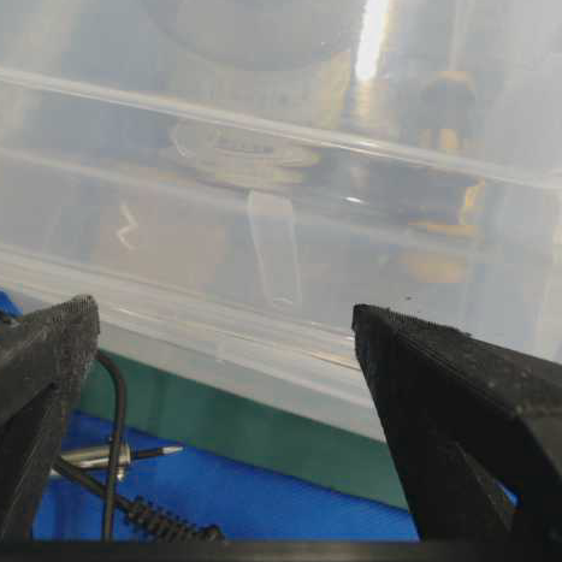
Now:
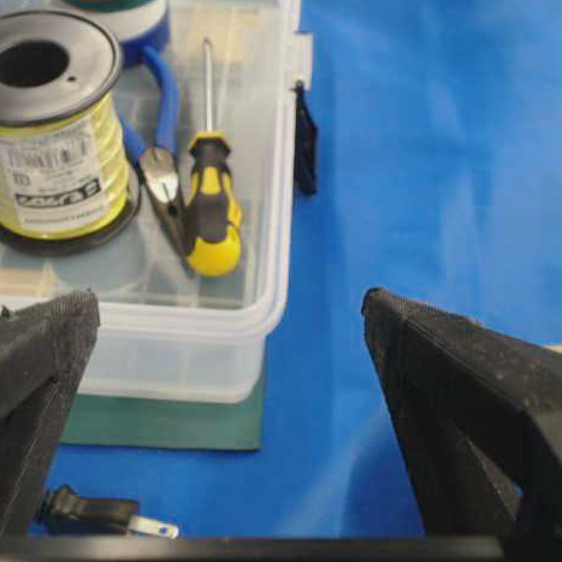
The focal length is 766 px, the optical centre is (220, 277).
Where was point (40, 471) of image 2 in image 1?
on the gripper
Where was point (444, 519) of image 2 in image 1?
on the gripper
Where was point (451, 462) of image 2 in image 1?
on the gripper
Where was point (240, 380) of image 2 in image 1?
hidden
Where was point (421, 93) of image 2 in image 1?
out of view
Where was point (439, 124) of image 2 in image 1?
out of view
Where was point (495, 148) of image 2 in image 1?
out of view
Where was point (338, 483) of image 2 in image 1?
out of view
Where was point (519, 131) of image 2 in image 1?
out of view
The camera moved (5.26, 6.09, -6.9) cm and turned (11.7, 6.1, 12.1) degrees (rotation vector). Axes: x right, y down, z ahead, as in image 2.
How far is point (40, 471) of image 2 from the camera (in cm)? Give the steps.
In image 1: it moves with the camera, so can't triangulate
Estimated depth ≈ 13.6 cm
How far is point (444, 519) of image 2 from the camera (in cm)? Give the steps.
In image 1: it moves with the camera, so can't triangulate
Estimated depth ≈ 12.3 cm
